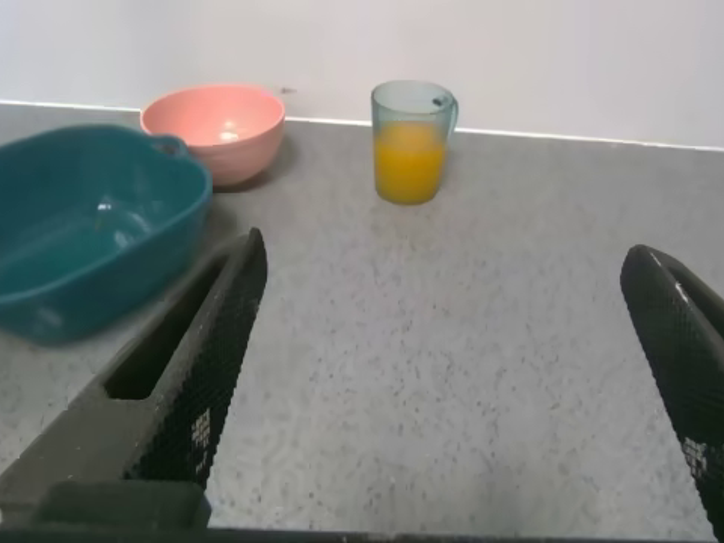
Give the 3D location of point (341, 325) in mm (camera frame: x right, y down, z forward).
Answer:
(-16, 44, 408)

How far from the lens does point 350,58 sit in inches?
24.93

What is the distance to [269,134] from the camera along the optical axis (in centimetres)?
51.4

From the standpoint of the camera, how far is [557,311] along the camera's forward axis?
0.42 m

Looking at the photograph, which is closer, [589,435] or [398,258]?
[589,435]

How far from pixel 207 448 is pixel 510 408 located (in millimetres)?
298

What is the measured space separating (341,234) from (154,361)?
0.42m

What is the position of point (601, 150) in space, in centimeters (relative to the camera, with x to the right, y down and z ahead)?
(32.4, -16.5, 63.8)

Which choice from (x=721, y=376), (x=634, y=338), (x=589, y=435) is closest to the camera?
(x=721, y=376)

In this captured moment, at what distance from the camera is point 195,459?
0.280 ft

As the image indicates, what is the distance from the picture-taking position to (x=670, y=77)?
598 millimetres

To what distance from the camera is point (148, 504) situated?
0.204 feet

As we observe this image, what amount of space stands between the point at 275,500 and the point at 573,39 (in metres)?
0.60

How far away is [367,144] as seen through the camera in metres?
0.64

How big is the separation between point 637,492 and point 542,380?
96 mm

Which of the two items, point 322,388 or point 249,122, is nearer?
point 322,388

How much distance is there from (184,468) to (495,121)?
2.181 feet

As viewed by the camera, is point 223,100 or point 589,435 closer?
point 589,435

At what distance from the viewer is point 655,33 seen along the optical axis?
0.57 meters

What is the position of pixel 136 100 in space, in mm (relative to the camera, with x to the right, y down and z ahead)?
(-310, -237, 704)

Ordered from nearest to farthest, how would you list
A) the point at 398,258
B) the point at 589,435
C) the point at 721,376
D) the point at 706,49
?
the point at 721,376
the point at 589,435
the point at 398,258
the point at 706,49

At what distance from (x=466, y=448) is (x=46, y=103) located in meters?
0.74

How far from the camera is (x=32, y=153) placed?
1.567ft
